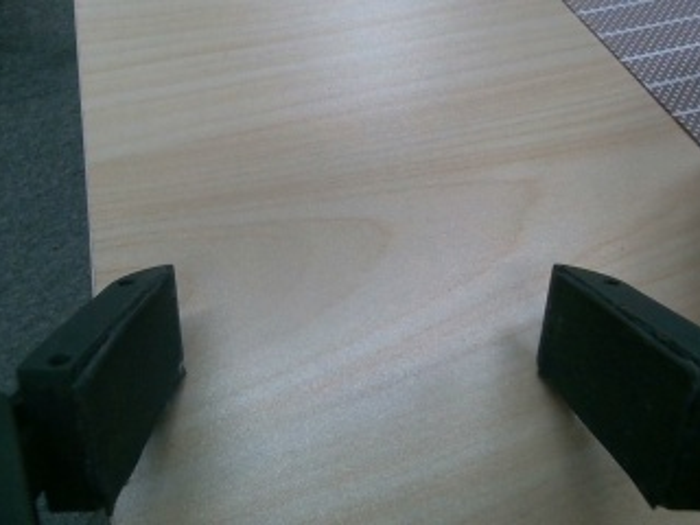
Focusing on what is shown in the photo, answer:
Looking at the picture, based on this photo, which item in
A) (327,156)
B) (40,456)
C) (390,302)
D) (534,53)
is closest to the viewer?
(40,456)

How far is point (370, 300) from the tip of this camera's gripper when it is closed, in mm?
5

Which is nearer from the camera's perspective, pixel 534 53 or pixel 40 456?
pixel 40 456

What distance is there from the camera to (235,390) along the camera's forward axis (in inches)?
3.89

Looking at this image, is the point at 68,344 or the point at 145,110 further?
the point at 145,110

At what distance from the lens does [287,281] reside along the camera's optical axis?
112 mm

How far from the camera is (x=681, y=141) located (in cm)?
14.3

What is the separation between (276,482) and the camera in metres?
0.09

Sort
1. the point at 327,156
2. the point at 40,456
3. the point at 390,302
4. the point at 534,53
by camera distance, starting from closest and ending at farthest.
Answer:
1. the point at 40,456
2. the point at 390,302
3. the point at 327,156
4. the point at 534,53

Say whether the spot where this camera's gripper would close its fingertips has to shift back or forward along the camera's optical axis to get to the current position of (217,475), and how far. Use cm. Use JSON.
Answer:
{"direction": "back", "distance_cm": 2.3}

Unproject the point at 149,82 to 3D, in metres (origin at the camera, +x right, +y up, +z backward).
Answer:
(-0.062, 0.056, -0.142)

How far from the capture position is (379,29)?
0.16 meters

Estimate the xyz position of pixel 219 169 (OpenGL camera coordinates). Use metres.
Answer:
(-0.036, 0.025, -0.127)

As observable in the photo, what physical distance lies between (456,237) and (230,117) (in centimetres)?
7.3

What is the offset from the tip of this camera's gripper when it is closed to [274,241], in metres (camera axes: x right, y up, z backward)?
(-0.020, 0.013, -0.003)

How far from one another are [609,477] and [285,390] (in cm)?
6.6

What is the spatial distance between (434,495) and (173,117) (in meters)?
0.12

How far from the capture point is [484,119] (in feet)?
0.47

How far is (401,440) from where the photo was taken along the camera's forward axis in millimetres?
97

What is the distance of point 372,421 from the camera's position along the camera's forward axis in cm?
9.8

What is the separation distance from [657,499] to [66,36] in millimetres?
1489

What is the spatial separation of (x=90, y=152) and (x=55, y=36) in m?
1.37

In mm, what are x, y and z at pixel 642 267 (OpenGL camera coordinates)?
(71, -1, -121)

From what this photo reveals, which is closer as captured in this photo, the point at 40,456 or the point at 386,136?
the point at 40,456

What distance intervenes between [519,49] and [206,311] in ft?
0.43

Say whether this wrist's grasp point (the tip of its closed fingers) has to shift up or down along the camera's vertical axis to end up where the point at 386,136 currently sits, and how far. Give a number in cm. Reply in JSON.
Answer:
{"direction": "up", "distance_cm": 4.3}

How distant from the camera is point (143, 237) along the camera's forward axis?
0.12 meters
